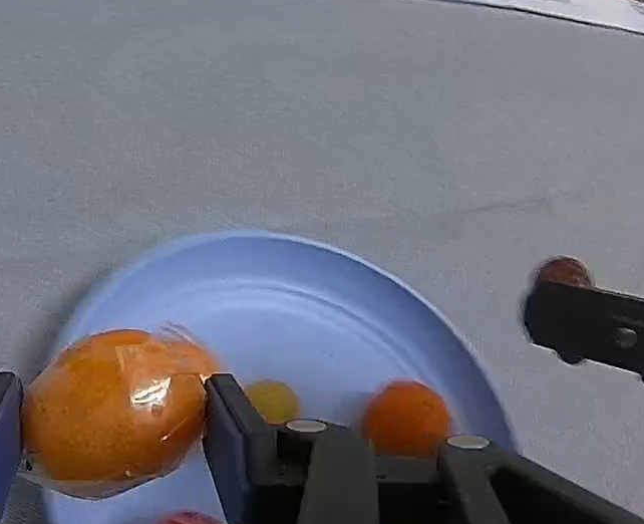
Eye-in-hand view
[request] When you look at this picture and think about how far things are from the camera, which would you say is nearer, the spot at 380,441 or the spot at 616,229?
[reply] The spot at 380,441, I think.
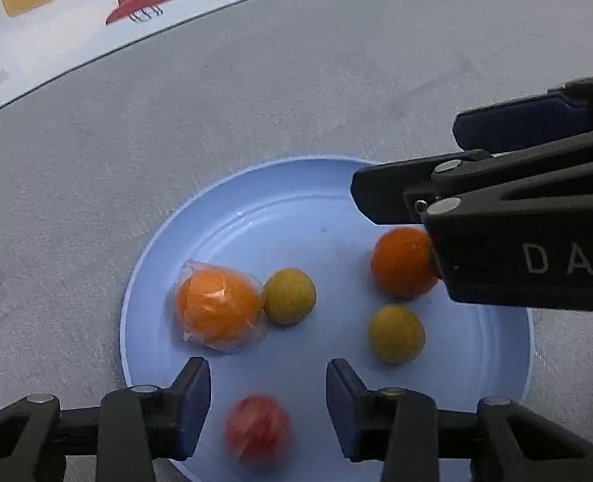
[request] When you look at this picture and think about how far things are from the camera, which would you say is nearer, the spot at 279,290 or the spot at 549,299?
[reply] The spot at 549,299, I think.
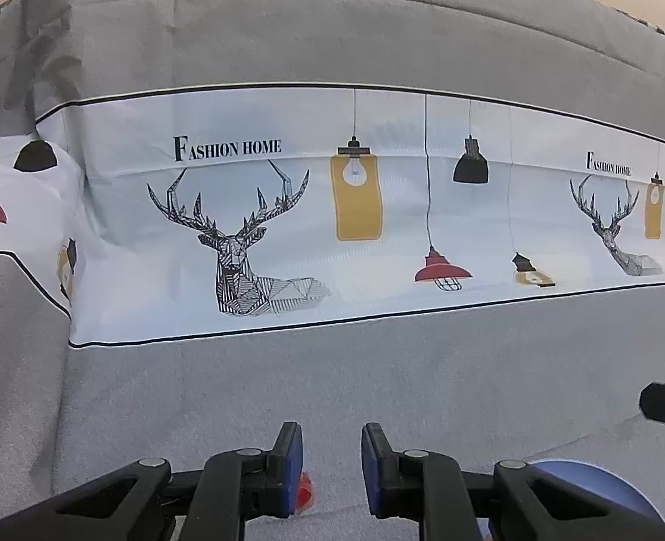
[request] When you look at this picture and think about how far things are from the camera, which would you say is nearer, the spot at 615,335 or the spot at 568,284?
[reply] The spot at 615,335, I think.
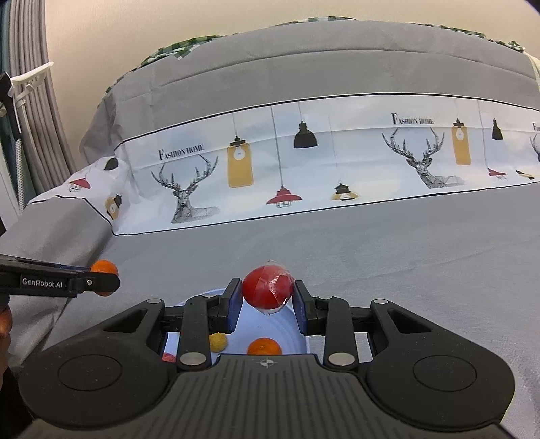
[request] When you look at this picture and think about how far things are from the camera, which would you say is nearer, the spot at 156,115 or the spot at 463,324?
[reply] The spot at 463,324, I think.
